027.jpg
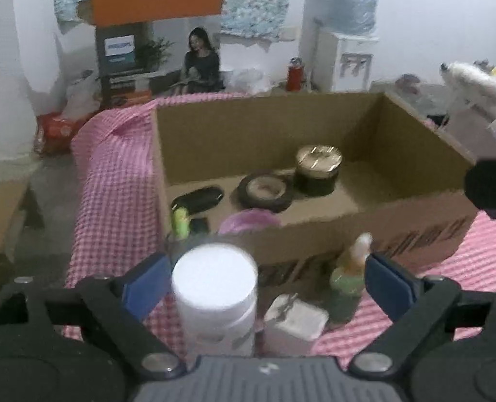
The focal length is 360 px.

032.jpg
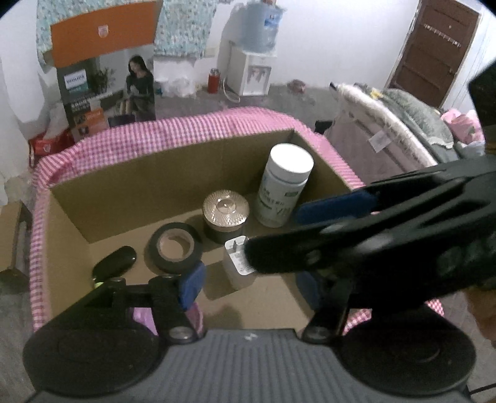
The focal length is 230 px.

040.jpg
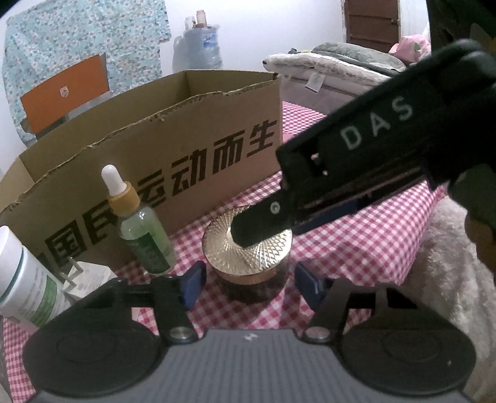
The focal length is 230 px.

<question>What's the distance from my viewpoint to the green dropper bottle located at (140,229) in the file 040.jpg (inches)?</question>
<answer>6.0</answer>
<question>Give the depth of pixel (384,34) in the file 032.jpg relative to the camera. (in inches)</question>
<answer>67.6</answer>
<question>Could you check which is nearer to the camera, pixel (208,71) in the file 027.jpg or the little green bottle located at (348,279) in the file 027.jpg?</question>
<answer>little green bottle located at (348,279) in the file 027.jpg</answer>
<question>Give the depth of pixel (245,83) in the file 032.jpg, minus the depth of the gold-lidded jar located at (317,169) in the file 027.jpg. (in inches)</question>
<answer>45.0</answer>
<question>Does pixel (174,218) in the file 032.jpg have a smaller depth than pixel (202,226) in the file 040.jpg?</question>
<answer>No</answer>
